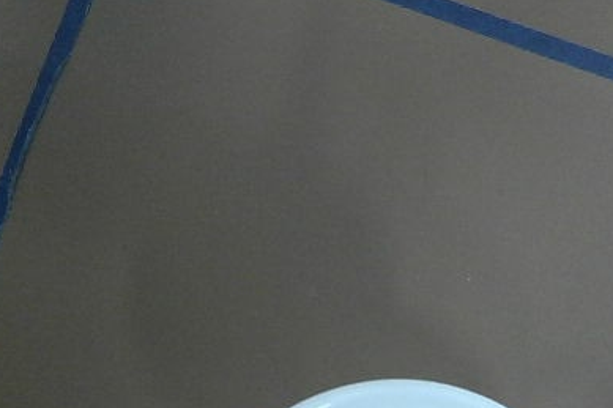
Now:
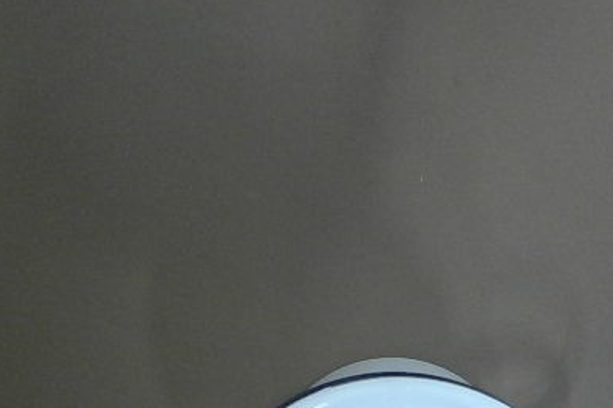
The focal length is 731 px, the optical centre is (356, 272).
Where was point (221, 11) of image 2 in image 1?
[281, 124]
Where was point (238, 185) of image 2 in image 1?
[298, 284]
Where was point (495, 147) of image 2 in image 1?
[536, 250]
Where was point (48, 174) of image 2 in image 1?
[117, 274]
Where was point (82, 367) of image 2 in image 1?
out of view
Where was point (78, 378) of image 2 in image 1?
out of view
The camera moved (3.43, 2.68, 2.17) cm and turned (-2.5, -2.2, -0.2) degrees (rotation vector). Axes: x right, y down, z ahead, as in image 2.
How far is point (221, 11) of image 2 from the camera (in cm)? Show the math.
In image 1: (281, 124)
Lens distortion: small
Corrected for the turn = (281, 124) rotated by (2.5, 2.2, 0.2) degrees = (309, 91)
Parallax in x = 309 - 221 = 88 px
Pixels from centre = 309 - 356 = -47 px
Depth = (focal length * move right - pixels from centre * move ahead) / parallax = (731 * 3.43 - (-47) * 2.17) / 88 = (2507.33 - (-101.99)) / 88 = 2609.32 / 88 = 29.7 cm
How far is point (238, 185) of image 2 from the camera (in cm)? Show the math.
In image 1: (298, 284)
Lens distortion: small
Corrected for the turn = (298, 284) rotated by (2.5, 2.2, 0.2) degrees = (326, 252)
Parallax in x = 326 - 238 = 88 px
Pixels from centre = 326 - 356 = -30 px
Depth = (focal length * move right - pixels from centre * move ahead) / parallax = (731 * 3.43 - (-30) * 2.17) / 88 = (2507.33 - (-65.1)) / 88 = 2572.43 / 88 = 29.2 cm
